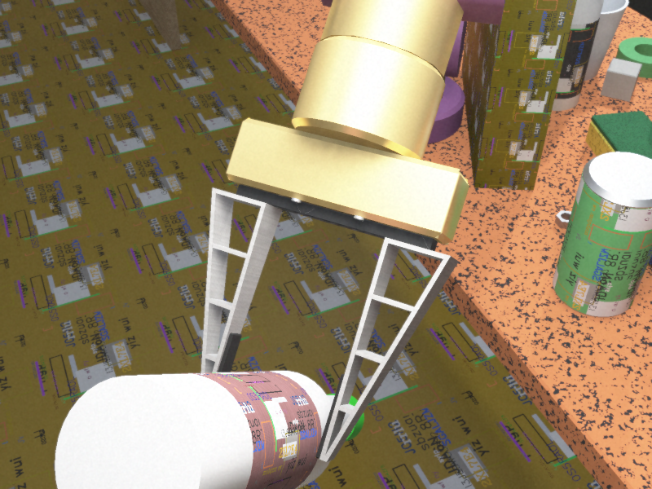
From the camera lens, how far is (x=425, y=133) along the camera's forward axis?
1.186ft

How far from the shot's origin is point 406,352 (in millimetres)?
1703

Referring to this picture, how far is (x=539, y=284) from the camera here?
64.4 centimetres

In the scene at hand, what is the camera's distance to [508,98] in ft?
2.214

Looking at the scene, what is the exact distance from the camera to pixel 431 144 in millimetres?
800

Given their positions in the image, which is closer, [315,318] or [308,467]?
[308,467]

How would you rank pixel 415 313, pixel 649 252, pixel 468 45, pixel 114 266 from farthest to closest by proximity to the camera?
1. pixel 114 266
2. pixel 468 45
3. pixel 649 252
4. pixel 415 313

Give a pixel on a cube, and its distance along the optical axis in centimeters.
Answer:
(621, 80), 84.9 centimeters

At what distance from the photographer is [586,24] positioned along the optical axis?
781 mm

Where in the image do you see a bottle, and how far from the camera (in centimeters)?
[196, 432], 25.7 centimeters

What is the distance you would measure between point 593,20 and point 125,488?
2.295ft

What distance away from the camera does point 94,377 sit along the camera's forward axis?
165.2 centimetres

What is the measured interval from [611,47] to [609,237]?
19.39 inches

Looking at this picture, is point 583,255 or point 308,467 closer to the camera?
point 308,467

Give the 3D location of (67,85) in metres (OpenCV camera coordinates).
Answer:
(-0.879, -0.541, 2.579)

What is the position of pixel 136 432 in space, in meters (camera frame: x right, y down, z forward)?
(-0.066, 0.065, 0.265)

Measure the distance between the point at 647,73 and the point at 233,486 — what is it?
0.799m

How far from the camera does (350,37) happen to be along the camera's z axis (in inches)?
13.85

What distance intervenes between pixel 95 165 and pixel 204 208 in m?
0.396
